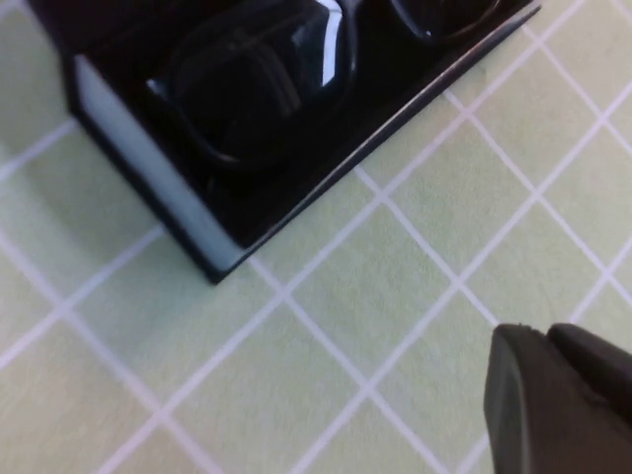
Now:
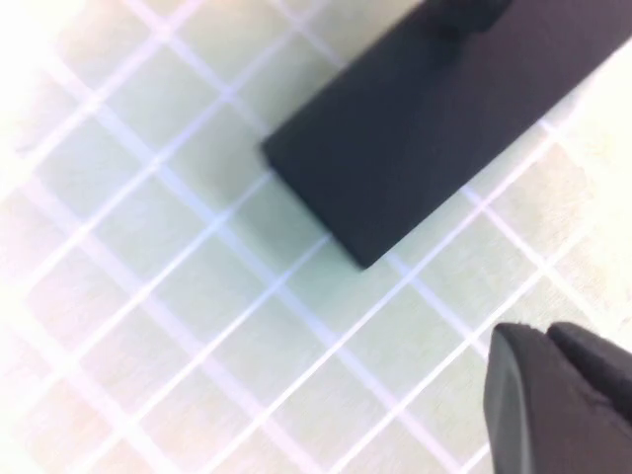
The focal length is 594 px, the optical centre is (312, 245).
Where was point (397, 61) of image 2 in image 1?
out of view
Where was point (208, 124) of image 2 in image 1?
out of view
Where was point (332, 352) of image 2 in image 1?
[154, 430]
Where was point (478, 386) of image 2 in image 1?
[374, 467]
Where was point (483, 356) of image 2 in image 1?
[380, 422]
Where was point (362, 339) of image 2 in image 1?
[205, 406]
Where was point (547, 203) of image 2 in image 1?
[451, 209]
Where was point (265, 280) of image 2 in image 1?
[39, 316]
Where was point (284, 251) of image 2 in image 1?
[77, 266]
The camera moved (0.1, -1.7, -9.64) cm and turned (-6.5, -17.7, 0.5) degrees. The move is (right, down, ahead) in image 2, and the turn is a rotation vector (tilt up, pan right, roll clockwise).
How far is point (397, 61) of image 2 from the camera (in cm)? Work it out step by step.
Match in image 1: out of view, so can't triangulate
Estimated depth ≈ 24.1 cm
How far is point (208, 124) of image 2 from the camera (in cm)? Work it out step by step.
Match in image 1: out of view, so can't triangulate
Estimated depth ≈ 28.6 cm
